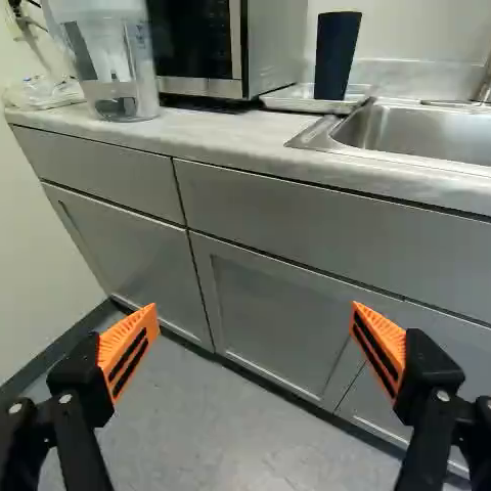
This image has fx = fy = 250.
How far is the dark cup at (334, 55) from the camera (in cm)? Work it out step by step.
Actual span ~ 7.8 cm
Edges: (316, 54), (353, 56)
Span in the image = sqrt((353 - 316)**2 + (56 - 54)**2) = 37 px
Distance = focal length * actual span / span in the image = 250 * 7.8 / 37 = 52.7 cm
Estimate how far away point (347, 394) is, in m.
0.688
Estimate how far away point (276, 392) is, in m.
0.927
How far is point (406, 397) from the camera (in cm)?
11.5
